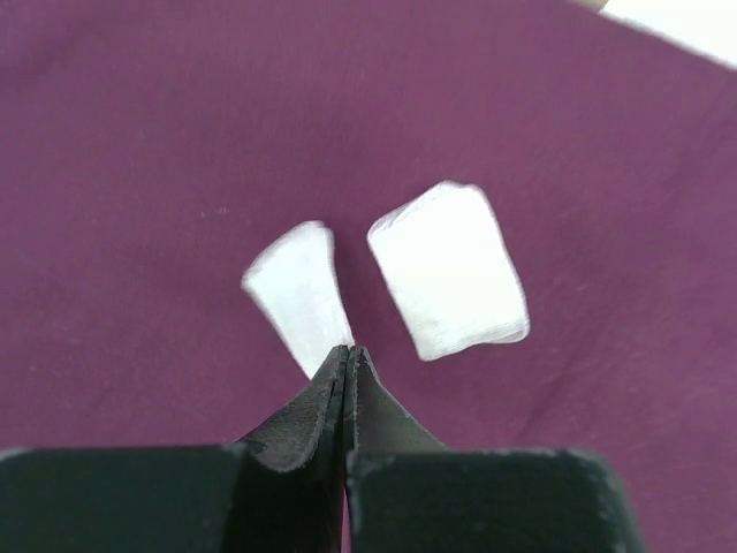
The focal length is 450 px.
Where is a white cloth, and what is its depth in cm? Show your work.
Location: (439, 250)
Opposite edges: (417, 198), (482, 342)
Size in pixels = √((482 − 417)² + (342 − 198)²) = 158 px
Physical size ≈ 6.4 cm
Depth = focal length × physical size / size in pixels = 450 × 6.4 / 158 = 18.2 cm
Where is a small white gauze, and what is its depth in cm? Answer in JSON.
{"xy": [290, 281], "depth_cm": 19.3}
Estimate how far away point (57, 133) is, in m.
0.198
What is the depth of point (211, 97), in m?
0.189
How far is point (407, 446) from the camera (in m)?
0.074
